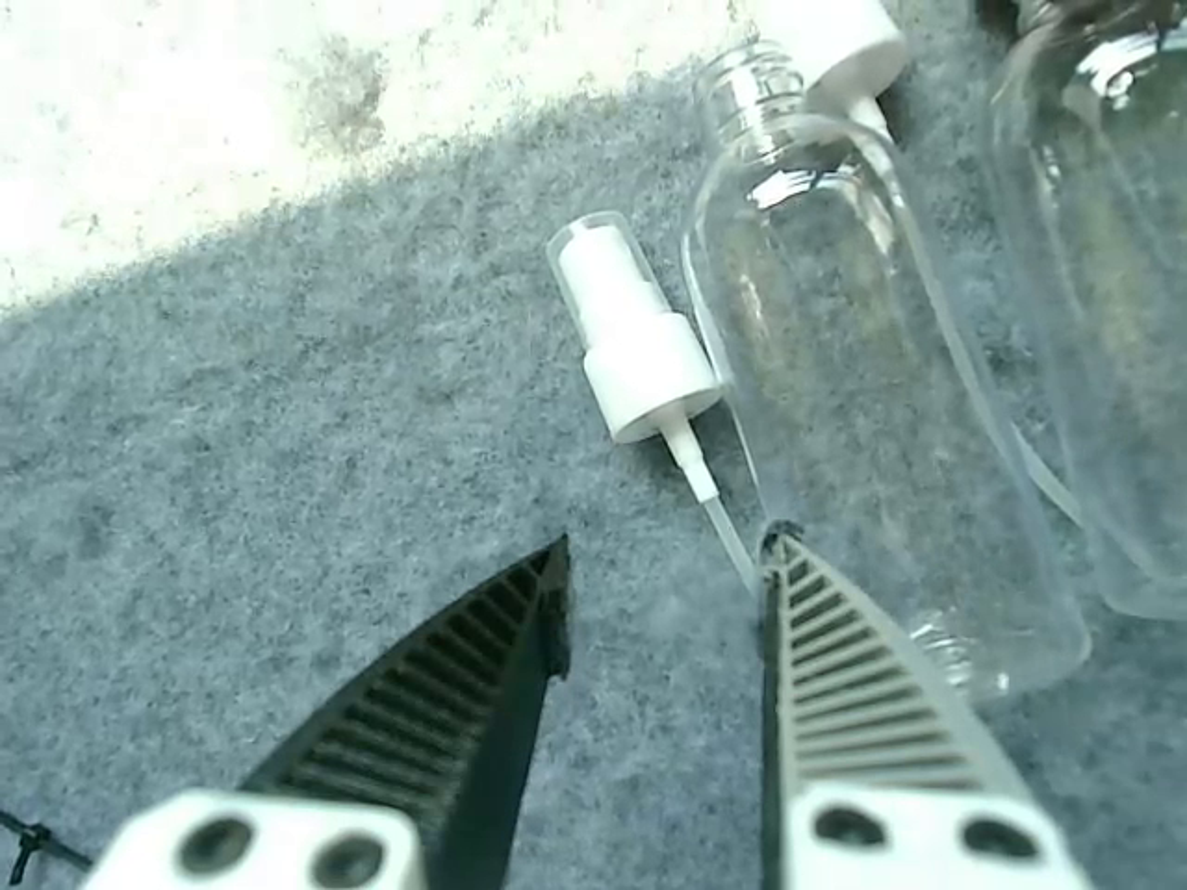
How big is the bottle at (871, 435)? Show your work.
Actual size ≈ 13.1 cm
Edges: (716, 60), (981, 698)
Apparent size = √((981 − 716)² + (698 − 60)²) = 691 px
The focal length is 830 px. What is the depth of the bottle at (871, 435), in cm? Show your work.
Distance from the camera = focal length × actual size ÷ apparent size = 830 × 13.1 ÷ 691 = 15.7 cm
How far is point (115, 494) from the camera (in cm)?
19.8
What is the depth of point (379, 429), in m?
0.183
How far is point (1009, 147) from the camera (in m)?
0.157
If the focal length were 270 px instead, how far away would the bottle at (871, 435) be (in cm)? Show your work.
Distance from the camera = focal length × actual size ÷ apparent size = 270 × 13.1 ÷ 691 = 5.1 cm
